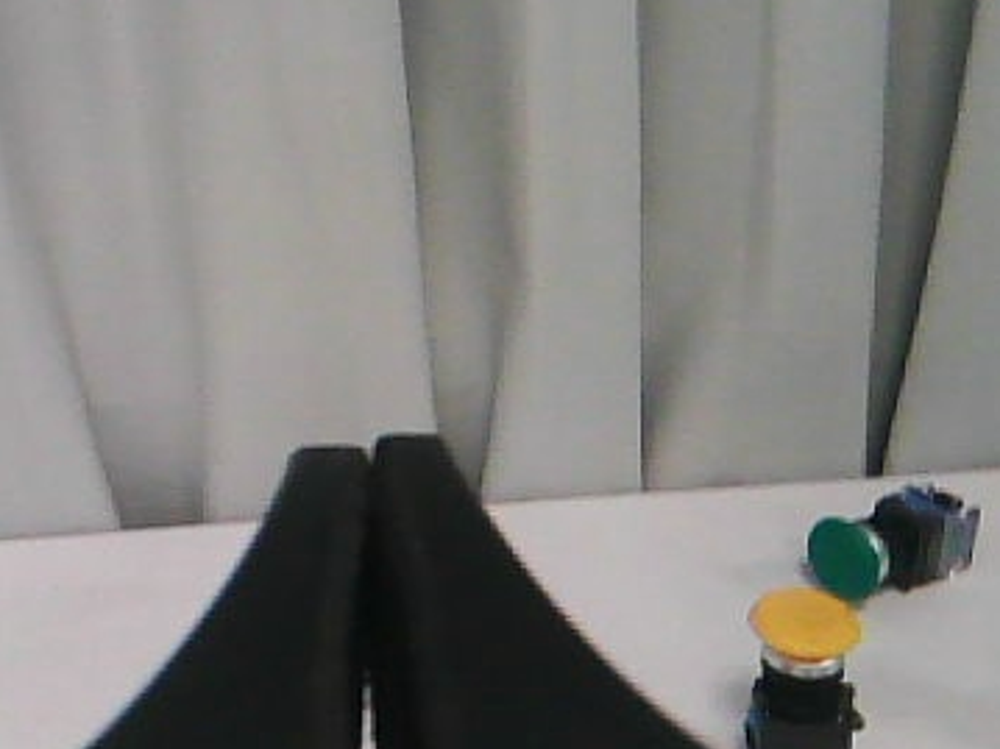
Query: The yellow button narrower than 6 cm? Answer yes or no.
Result: Yes
Query: If the camera stays put, does the yellow button need to go right or left to end up horizontally centred?
Result: Left
